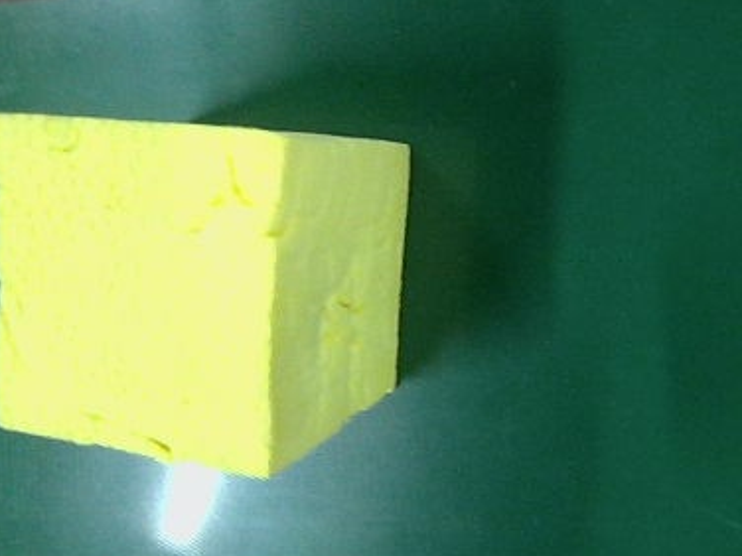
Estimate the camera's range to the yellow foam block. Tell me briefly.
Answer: 157 mm from the camera.
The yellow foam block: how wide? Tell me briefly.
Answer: About 80 mm, judging by the image.
